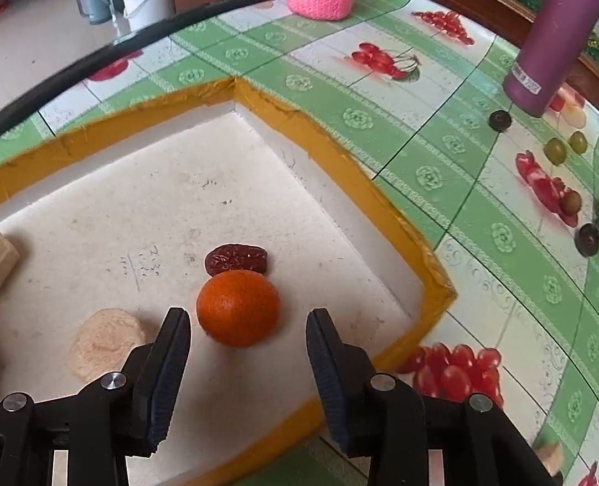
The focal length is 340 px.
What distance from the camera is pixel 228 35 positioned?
279mm

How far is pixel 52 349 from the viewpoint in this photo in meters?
0.132

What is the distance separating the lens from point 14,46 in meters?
1.446

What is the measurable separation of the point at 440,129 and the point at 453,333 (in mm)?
163

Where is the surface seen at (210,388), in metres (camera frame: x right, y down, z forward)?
(-0.038, 0.066, 0.140)

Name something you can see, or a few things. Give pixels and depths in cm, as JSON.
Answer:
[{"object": "red date", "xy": [237, 259], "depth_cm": 15.9}]

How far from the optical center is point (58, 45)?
1453mm

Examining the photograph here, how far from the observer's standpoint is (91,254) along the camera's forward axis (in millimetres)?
159

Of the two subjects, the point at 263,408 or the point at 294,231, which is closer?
the point at 263,408

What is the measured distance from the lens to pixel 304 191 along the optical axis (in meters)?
0.198

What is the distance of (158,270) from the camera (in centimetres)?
16.2

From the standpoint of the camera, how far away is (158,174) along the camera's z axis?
0.621 feet

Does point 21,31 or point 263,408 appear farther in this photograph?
point 21,31

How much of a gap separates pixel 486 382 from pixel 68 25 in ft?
8.808

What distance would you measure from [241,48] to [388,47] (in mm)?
156

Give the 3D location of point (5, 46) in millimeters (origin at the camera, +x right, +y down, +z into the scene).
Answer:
(-2060, -1439, 1443)

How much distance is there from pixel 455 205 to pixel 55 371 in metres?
0.257

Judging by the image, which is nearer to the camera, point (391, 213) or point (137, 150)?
point (391, 213)
